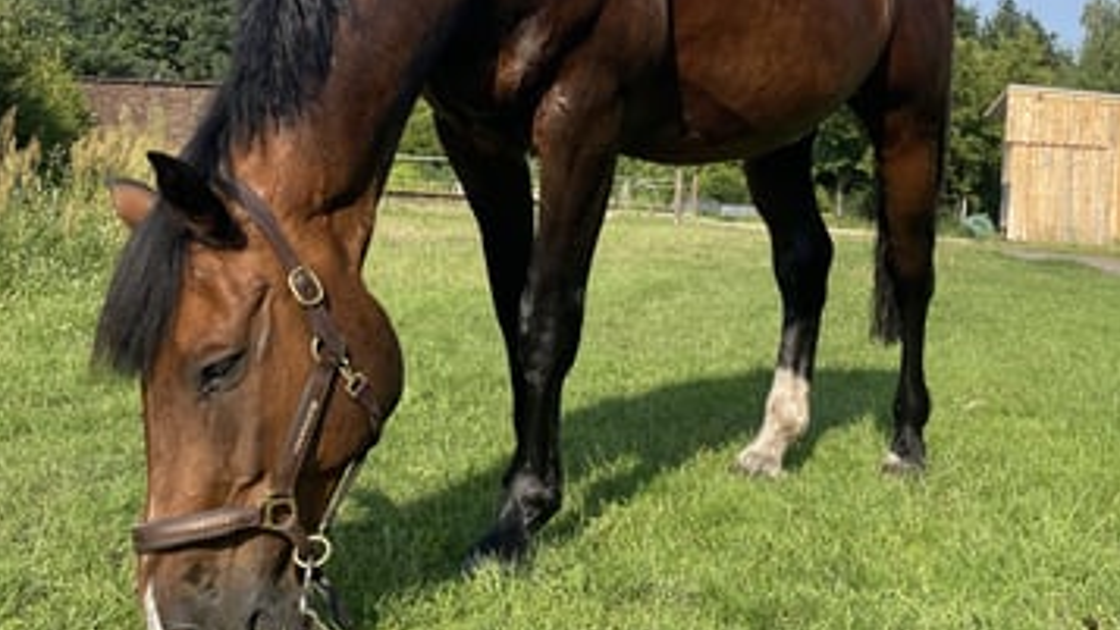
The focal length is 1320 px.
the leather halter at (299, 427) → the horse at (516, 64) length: 2.5 feet.
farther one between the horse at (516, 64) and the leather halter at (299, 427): The horse.
